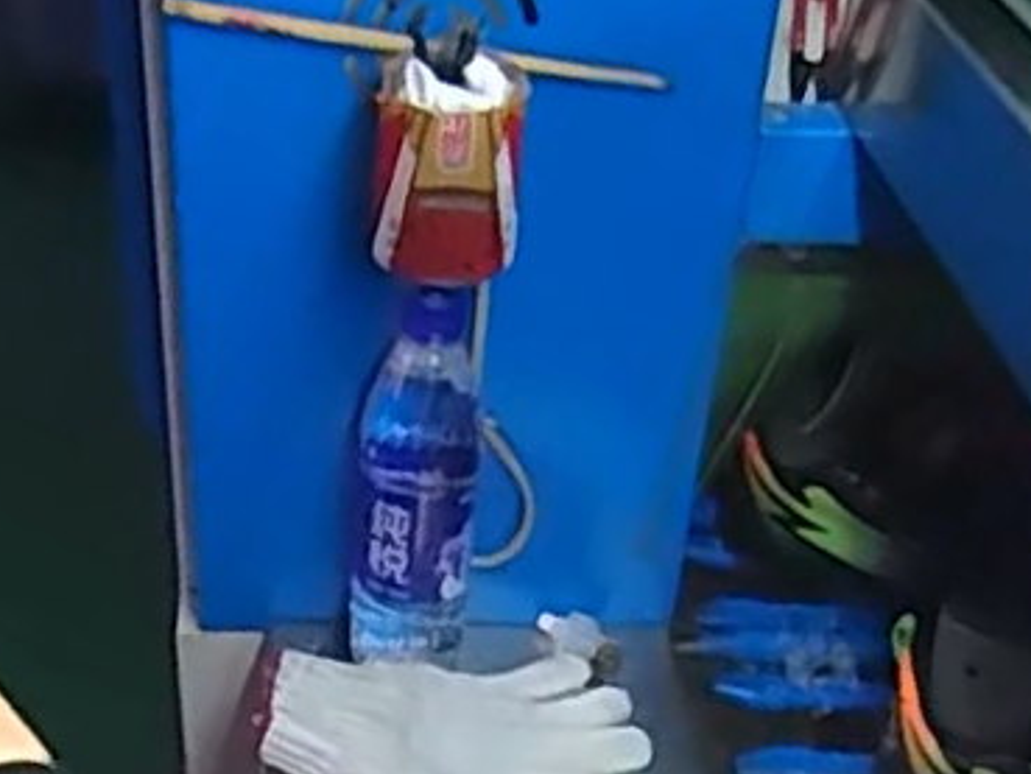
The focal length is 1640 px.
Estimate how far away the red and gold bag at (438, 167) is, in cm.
73.7
